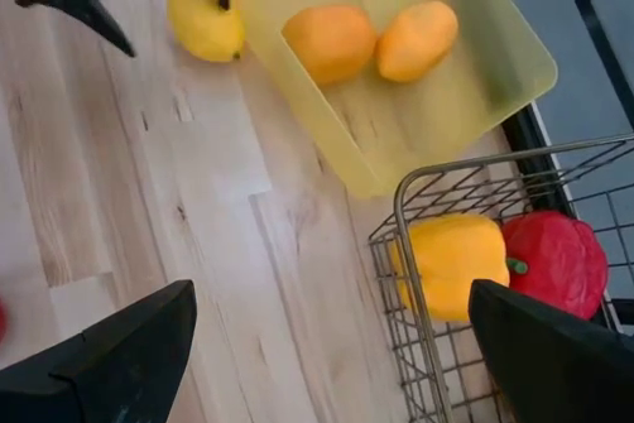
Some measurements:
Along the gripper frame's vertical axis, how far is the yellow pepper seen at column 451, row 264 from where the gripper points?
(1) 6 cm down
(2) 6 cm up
(1)
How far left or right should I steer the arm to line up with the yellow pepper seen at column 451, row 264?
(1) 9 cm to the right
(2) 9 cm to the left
(1)
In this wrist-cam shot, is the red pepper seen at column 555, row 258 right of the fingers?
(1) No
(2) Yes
(2)
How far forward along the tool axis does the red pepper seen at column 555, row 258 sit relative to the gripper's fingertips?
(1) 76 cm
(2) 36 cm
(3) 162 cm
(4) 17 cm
(4)
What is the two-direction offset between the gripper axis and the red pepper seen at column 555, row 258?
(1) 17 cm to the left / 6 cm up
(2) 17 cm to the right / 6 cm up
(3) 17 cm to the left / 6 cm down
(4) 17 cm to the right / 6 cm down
(4)
